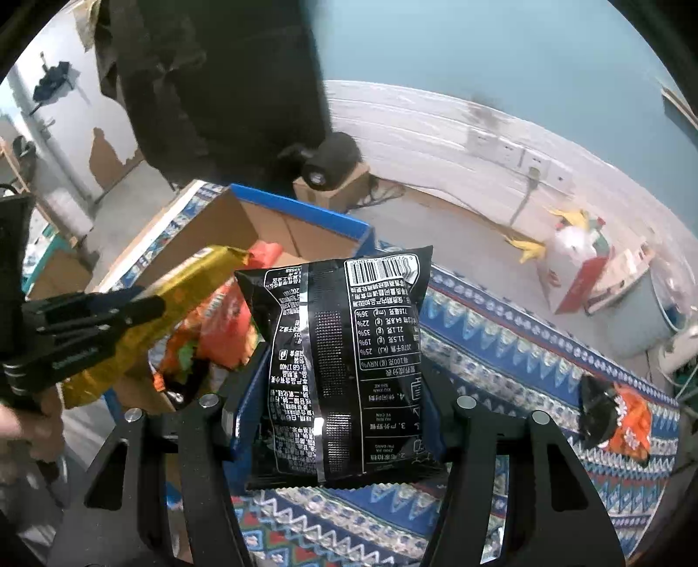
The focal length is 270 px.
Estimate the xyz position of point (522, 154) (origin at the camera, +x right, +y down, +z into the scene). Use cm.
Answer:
(51.4, -35.6, 55.6)

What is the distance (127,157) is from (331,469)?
270.9 centimetres

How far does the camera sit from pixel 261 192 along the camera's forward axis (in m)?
0.31

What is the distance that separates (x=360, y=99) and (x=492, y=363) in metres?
0.84

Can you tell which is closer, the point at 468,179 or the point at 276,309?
the point at 276,309

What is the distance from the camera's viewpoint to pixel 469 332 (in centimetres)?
28.1

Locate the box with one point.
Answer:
(210, 227)

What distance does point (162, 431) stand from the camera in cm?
6.1

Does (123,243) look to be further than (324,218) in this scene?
Yes

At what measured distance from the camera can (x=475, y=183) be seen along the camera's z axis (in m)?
0.74

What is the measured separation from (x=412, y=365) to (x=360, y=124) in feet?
3.06

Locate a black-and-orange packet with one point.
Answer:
[615,410]

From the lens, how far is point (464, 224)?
2.769 ft

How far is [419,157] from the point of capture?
31.47 inches

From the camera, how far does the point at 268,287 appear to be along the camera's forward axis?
11.1 centimetres

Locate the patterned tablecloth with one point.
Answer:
(502, 349)

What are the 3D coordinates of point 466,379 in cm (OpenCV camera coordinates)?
(14.1, 10.7, 25.9)

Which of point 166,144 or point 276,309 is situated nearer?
point 276,309

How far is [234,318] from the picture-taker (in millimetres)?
248

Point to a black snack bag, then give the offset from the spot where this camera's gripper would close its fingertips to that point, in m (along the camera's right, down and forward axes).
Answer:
(340, 362), offset (0.000, -0.008, -0.037)

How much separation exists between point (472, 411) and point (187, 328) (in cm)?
26.4
